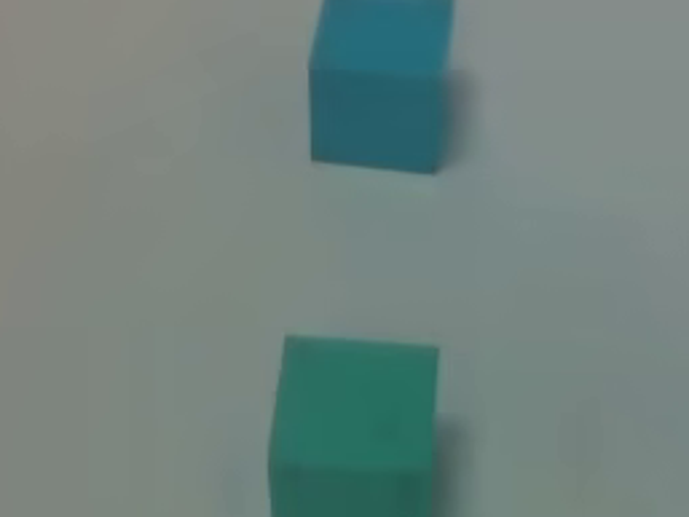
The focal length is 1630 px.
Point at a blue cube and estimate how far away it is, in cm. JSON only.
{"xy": [382, 46], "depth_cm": 48.7}
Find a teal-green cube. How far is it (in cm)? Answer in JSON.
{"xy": [357, 400], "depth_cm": 40.5}
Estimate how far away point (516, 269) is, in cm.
48.9
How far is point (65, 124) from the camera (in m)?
0.513
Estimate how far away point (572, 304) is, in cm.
48.2
